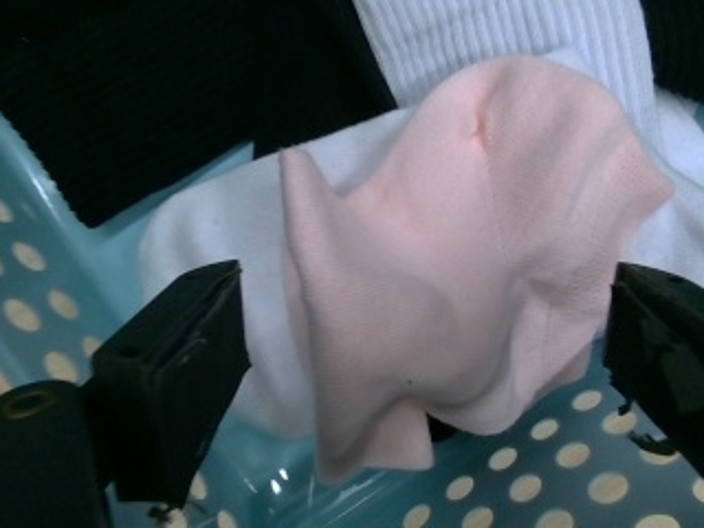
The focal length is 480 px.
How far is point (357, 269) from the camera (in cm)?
9.7
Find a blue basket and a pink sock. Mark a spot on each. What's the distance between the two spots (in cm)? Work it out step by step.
Blue basket: at (34, 273), depth ≈ 12.2 cm
Pink sock: at (452, 262), depth ≈ 11.4 cm
Difference in the image plane ≈ 10.6 cm
Depth difference = 12.2 - 11.4 = 0.8 cm
Distance = √(difference in the image plane² + depth difference²) = √(10.6² + 0.8²) = 10.6 cm
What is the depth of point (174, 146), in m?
0.141
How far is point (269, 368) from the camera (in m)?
0.142
